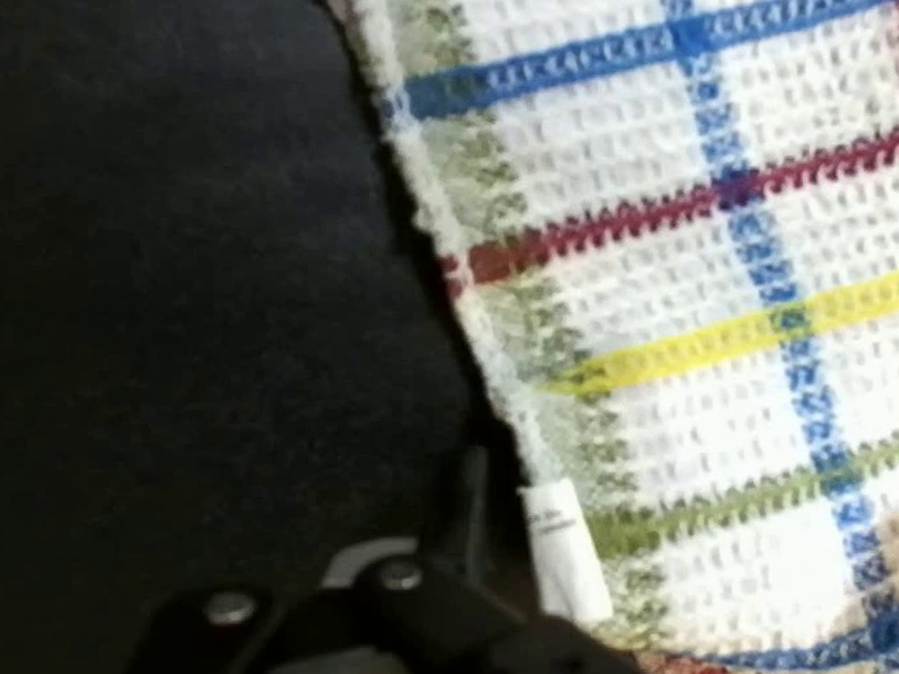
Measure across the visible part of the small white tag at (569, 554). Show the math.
Real span: about 1.1 cm
Opposite edges: (532, 567), (596, 546)
Apparent span = sqrt((596 - 532)^2 + (567 - 546)^2) = 67 px
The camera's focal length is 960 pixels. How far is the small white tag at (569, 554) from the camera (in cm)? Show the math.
Distance from the camera = focal length * real span / apparent span = 960 * 1.1 / 67 = 15.8 cm
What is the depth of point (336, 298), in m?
0.168
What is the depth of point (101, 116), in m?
0.156
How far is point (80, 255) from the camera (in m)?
0.156
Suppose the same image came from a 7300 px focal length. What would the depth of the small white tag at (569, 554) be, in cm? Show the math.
Distance from the camera = focal length * real span / apparent span = 7300 * 1.1 / 67 = 119.9 cm
